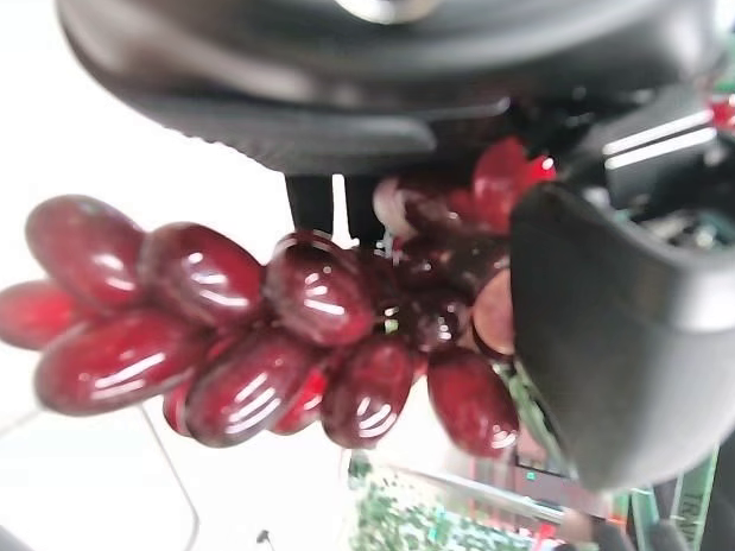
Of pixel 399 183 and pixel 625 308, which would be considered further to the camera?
pixel 399 183

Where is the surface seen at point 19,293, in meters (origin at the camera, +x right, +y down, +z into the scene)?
(-0.080, 0.004, 0.088)

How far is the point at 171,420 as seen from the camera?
84 mm

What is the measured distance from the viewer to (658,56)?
0.155ft

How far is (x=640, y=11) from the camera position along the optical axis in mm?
42

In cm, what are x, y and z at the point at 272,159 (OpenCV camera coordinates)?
(-2.0, -2.4, 7.9)

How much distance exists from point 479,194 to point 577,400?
0.048 meters

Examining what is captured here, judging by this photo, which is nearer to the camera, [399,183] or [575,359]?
[575,359]

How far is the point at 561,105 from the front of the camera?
0.178ft

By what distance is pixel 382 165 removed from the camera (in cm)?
8.7

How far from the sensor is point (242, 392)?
7.4cm

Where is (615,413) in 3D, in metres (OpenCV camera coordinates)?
(0.042, 0.023, 0.059)

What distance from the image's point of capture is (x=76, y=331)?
0.078 m

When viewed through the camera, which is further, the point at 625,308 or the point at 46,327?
the point at 46,327

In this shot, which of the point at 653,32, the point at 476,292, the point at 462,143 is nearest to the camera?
the point at 653,32

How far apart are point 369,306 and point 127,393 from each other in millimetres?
53

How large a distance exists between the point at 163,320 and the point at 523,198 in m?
0.078

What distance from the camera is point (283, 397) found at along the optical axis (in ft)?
0.253

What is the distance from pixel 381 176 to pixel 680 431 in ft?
0.281

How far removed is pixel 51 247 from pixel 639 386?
4.45 inches

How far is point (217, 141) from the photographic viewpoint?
0.071 meters

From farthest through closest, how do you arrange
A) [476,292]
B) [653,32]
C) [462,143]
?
[476,292] → [462,143] → [653,32]

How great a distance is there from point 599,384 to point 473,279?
0.039 meters
